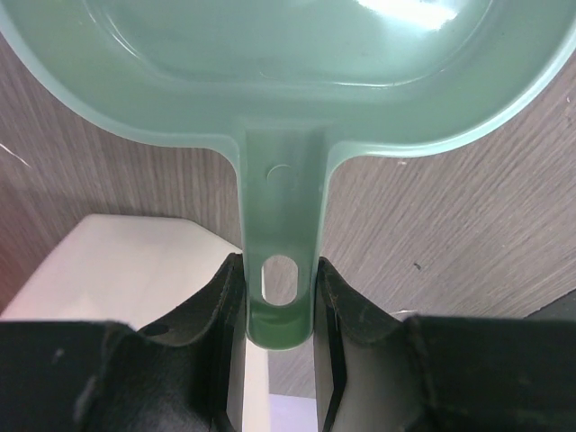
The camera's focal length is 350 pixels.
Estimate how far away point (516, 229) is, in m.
0.21
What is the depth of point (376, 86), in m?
0.11
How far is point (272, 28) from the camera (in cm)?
10.5
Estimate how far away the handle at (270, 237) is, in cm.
10.9
